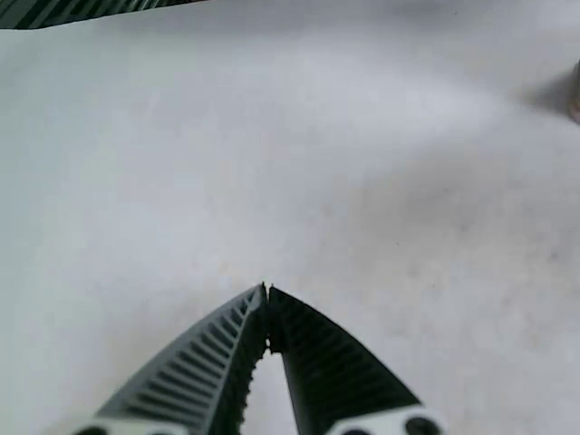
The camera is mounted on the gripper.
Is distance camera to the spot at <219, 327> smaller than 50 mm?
No.

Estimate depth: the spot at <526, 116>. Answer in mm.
249 mm.

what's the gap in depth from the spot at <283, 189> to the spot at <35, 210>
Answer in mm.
40 mm.

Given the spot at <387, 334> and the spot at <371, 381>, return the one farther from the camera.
The spot at <387, 334>.

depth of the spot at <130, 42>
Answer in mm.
406 mm.

